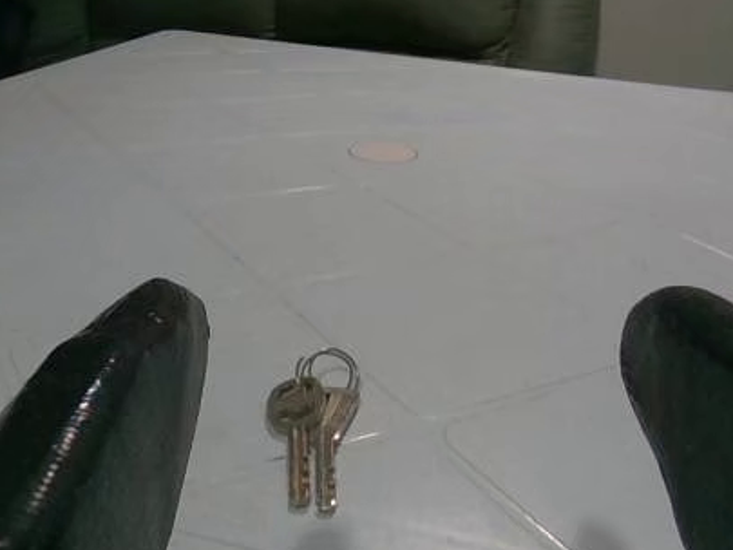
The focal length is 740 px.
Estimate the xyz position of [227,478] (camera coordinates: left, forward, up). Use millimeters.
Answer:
(41, 214, -60)

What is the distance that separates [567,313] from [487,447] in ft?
0.340

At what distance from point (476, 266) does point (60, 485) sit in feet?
1.004

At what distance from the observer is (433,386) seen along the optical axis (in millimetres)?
260

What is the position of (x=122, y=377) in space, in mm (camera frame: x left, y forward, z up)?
(24, 71, -10)

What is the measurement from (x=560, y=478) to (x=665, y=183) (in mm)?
324

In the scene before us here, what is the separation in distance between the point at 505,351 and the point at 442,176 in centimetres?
20.9

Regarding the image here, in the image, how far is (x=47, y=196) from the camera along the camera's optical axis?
0.400 meters

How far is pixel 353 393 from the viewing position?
0.827ft

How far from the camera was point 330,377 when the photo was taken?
262 millimetres

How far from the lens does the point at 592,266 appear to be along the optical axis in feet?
1.191

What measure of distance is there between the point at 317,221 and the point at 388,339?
12.4 centimetres

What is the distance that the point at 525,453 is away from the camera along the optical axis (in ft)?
0.762

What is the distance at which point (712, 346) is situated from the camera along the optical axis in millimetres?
81

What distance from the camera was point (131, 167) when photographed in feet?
1.483

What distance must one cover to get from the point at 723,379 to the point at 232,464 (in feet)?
0.552

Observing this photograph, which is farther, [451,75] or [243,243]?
[451,75]

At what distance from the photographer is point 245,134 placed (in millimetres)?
528

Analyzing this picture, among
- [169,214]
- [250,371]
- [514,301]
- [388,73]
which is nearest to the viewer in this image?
[250,371]

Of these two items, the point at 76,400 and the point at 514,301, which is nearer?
the point at 76,400

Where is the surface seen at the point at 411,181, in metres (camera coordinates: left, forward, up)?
(-0.028, 0.461, 0.059)

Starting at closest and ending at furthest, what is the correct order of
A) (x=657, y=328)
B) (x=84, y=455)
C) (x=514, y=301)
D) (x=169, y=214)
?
(x=84, y=455) < (x=657, y=328) < (x=514, y=301) < (x=169, y=214)
